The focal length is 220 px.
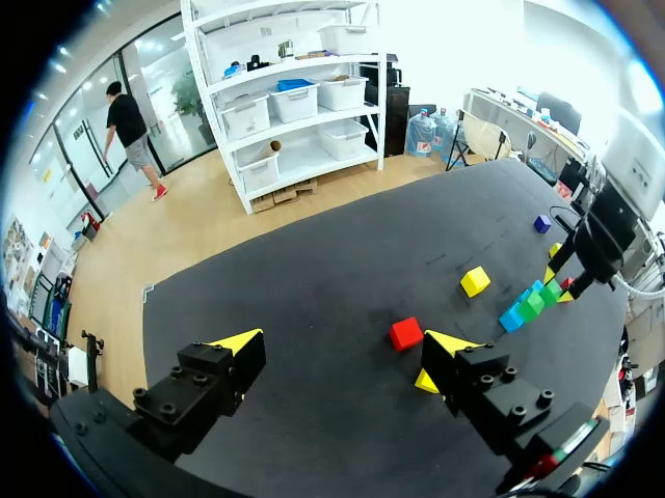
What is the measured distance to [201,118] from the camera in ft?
6.824

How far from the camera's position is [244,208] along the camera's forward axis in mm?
1484

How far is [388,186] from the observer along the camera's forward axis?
1.620 m

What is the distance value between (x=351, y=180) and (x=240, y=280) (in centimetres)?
152.3

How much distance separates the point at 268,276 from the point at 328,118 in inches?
50.85

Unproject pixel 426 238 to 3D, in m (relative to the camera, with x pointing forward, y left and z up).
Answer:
(0.359, -0.145, 0.027)

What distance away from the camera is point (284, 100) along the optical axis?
40.42 inches

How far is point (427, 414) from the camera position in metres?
0.198

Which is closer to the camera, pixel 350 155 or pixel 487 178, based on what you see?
pixel 487 178

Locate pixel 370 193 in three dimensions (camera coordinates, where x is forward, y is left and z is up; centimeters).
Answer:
(157.7, -20.7, 44.6)

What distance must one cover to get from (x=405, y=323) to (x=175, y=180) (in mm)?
3038

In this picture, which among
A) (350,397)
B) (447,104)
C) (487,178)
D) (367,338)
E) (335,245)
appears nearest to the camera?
(350,397)

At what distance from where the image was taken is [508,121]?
1.896 metres

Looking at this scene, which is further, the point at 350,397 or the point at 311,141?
the point at 311,141

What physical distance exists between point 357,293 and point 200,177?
8.225 feet

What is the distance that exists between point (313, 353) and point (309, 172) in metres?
1.442

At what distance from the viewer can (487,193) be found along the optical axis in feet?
1.421

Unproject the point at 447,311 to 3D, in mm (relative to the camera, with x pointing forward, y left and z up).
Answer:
(278, -149, -83)

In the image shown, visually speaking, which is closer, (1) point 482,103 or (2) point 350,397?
(2) point 350,397

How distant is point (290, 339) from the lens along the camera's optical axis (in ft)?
0.881

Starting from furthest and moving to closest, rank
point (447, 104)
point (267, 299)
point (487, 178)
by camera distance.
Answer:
point (447, 104) > point (487, 178) > point (267, 299)

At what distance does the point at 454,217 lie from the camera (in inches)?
15.23

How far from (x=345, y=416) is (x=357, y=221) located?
310mm
